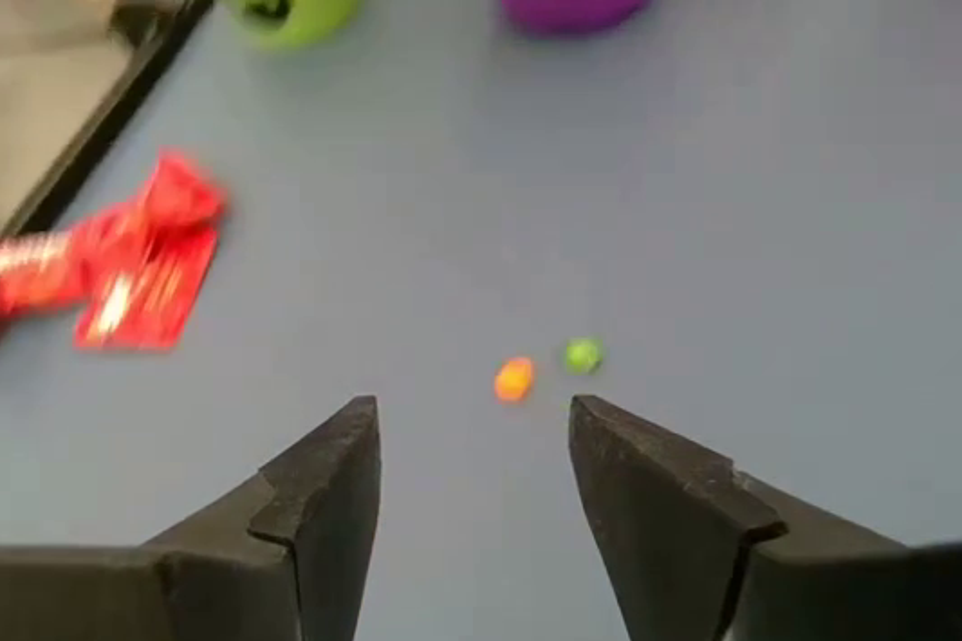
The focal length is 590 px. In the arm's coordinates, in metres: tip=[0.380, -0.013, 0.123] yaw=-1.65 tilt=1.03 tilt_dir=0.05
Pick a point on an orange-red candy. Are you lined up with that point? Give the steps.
Orange-red candy: pixel (517, 372)
Where the gripper would land if lowered vertically: (526, 600)
Gap right in the picture ≈ 0.007 m
Gap up in the picture ≈ 0.091 m
Picture right, in the arm's axes = (cos(yaw), sin(yaw)) = (cos(-1.65), sin(-1.65)) = (-0.079, -0.997)
Picture up, in the arm's axes = (-sin(yaw), cos(yaw)) = (0.997, -0.079)
Move = gap right × picture right + gap up × picture up = 0.007 × (-0.079, -0.997) + 0.091 × (0.997, -0.079) = (0.090, -0.014) m
Goal = tip + move = (0.380, -0.013) + (0.090, -0.014) = (0.470, -0.027) m
Distance to move = √(0.090² + (-0.014)²) = 0.091 m
Lined up (within 0.02 m)? 0.091 ≥ 0.02, so no
